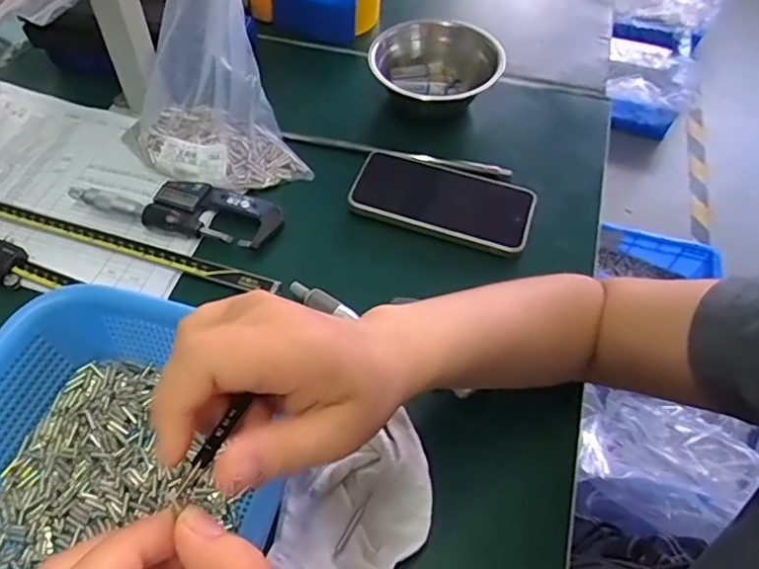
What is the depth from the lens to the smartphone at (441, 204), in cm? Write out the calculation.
Edge pixels: (355, 178), (531, 227)
Physical span across the view ≈ 16.3 cm
Span in pixels = sqrt((531 - 355)^2 + (227 - 178)^2) = 183 px
Focal length ≈ 570 px
Depth = focal length * physical span / span in pixels = 570 * 16.3 / 183 = 50.8 cm
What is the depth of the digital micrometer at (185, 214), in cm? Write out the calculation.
Edge pixels: (71, 187), (280, 231)
Physical span across the view ≈ 19.2 cm
Span in pixels = sqrt((280 - 71)^2 + (231 - 187)^2) = 214 px
Depth = focal length * physical span / span in pixels = 570 * 19.2 / 214 = 51.1 cm
